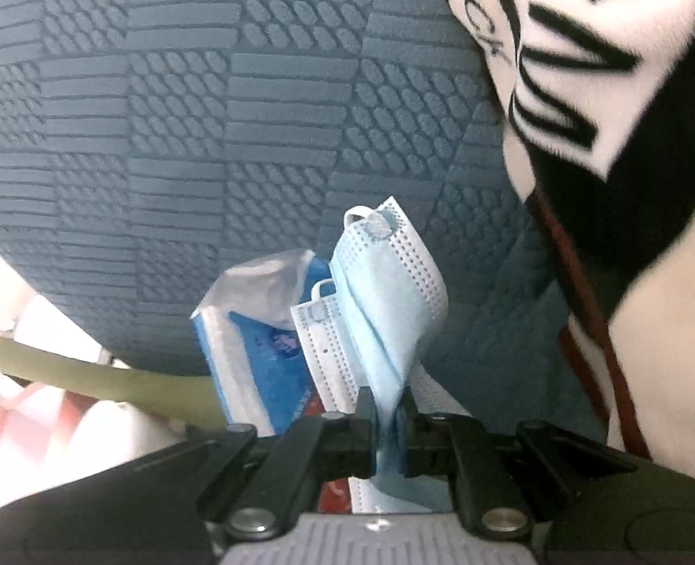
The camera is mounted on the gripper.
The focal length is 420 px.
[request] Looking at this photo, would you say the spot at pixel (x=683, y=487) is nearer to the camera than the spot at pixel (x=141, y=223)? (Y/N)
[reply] Y
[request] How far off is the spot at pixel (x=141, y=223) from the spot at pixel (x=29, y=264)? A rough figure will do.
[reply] 0.13 m
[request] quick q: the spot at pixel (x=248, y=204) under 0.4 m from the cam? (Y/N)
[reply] Y
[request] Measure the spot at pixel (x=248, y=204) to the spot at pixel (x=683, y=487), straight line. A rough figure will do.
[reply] 0.25 m
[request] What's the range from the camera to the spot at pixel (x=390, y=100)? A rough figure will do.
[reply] 0.20 m
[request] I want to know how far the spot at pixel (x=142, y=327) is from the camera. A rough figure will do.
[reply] 0.33 m
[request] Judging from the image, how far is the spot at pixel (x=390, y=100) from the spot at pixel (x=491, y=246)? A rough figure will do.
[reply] 0.11 m
